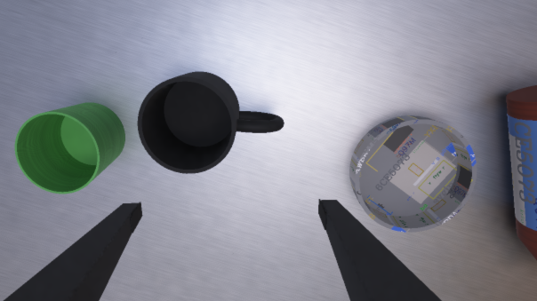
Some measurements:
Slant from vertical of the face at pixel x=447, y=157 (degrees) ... 90 deg
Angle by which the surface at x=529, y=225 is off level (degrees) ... 77 deg
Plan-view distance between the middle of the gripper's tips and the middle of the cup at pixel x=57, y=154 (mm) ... 144 millimeters
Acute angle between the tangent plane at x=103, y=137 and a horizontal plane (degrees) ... 88 deg
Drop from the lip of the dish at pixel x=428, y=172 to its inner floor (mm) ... 23 millimeters
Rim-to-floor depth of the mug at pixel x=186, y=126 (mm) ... 68 millimeters
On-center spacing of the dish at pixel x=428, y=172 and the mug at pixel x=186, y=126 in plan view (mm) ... 201 millimeters
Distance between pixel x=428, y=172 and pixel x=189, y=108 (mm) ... 233 millimeters
